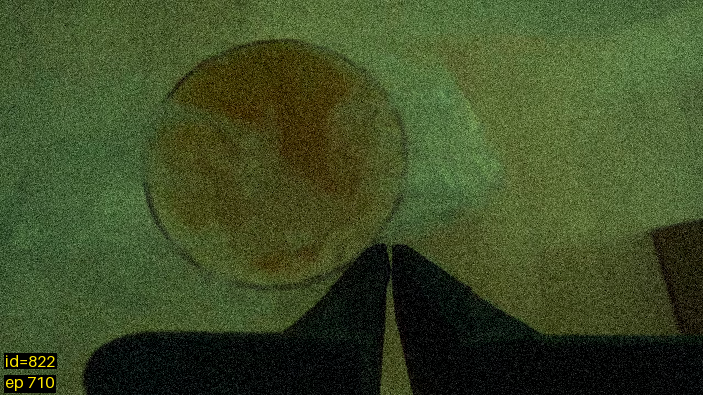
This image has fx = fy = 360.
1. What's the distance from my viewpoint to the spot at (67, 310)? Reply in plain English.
The depth of the spot at (67, 310) is 196 mm.
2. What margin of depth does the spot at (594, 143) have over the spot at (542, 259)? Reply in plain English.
The distance from the camera to the spot at (594, 143) minus the distance to the spot at (542, 259) comes out to 34 mm.
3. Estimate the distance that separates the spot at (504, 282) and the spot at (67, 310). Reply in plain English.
Taking depth into account, the spot at (504, 282) and the spot at (67, 310) are 253 mm apart.
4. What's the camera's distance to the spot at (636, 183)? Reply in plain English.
Seen from the camera, the spot at (636, 183) lies at a depth of 248 mm.
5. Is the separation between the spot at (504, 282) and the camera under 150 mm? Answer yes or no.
no
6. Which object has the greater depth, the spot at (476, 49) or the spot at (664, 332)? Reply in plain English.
Between the spot at (476, 49) and the spot at (664, 332), the one lying at greater depth is the spot at (476, 49).
